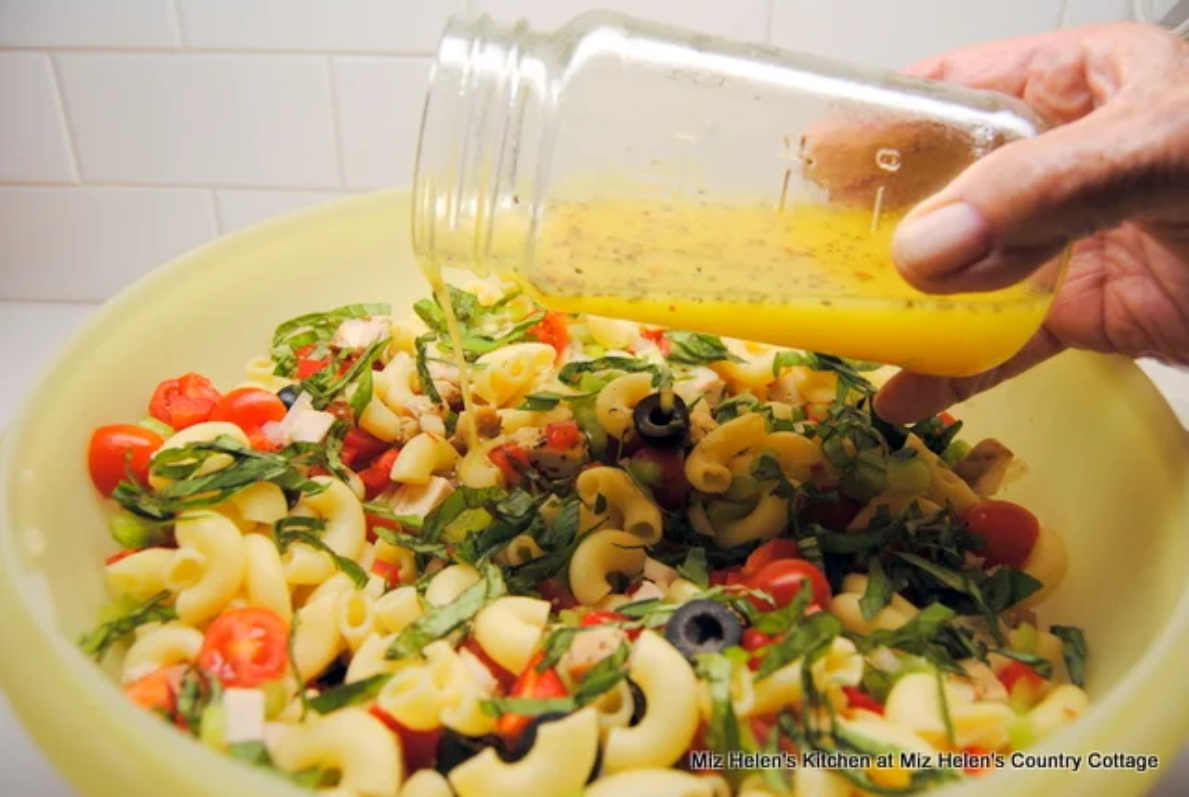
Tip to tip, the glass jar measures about 14cm.
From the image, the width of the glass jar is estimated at 6cm.
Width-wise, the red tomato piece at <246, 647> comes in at 2cm.
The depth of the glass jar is 36cm.
